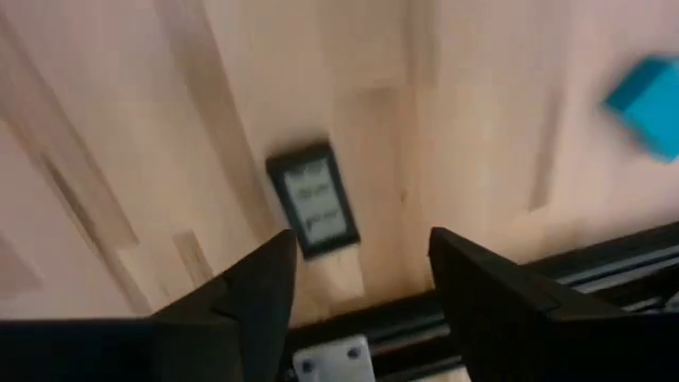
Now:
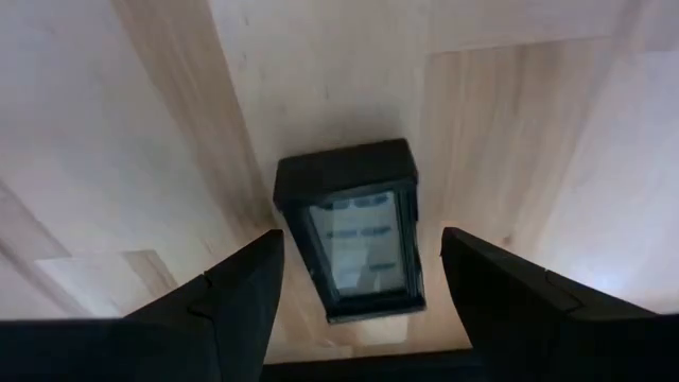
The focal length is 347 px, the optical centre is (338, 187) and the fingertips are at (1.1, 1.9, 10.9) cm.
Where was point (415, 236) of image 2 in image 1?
[343, 189]
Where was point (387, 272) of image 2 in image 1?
[334, 217]
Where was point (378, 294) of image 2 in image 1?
[331, 235]
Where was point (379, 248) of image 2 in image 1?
[325, 199]
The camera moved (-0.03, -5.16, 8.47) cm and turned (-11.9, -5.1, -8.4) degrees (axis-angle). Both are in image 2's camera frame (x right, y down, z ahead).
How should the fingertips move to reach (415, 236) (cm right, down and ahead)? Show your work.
In image 1: (343, 189)
Lens distortion: small
With the camera's turn undone = (343, 189) rotated by (11.9, 5.1, 8.4) degrees = (379, 119)
Parallax in y = 119 - 236 = -117 px
Pixels from centre = 119 - 187 = -68 px
Depth = (focal length · move down - pixels from centre · move ahead) / parallax = (347 · (-5.16) - (-68) · 8.47) / (-117) = (-1790.52 - (-575.96)) / (-117) = -1214.56 / (-117) = 10.4 cm
Right of the camera = (x - centre x) · depth / focal length = (415 - 338) · 10.4 / 347 = 2.3 cm
Down from the camera = (y - centre y) · depth / focal length = (236 - 187) · 10.4 / 347 = 1.5 cm
Offset = (right, down, depth) - fingertips = (2.3, 1.5, 10.4) - (1.1, 1.9, 10.9) = (1.2, -0.4, -0.5) cm
Would the fingertips close on that exact spot? yes
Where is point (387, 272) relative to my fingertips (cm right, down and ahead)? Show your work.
In image 1: (334, 217)
Lens distortion: small
With the camera's turn undone = (334, 217) rotated by (11.9, 5.1, 8.4) degrees = (366, 146)
Parallax in y = 146 - 272 = -126 px
Pixels from centre = 146 - 187 = -41 px
Depth = (focal length · move down - pixels from centre · move ahead) / parallax = (347 · (-5.16) - (-41) · 8.47) / (-126) = (-1790.52 - (-347.27)) / (-126) = -1443.25 / (-126) = 11.5 cm
Right of the camera = (x - centre x) · depth / focal length = (387 - 338) · 11.5 / 347 = 1.6 cm
Down from the camera = (y - centre y) · depth / focal length = (272 - 187) · 11.5 / 347 = 2.8 cm
Offset = (right, down, depth) - fingertips = (1.6, 2.8, 11.5) - (1.1, 1.9, 10.9) = (0.5, 0.9, 0.6) cm
Would the fingertips close on that exact spot? maybe
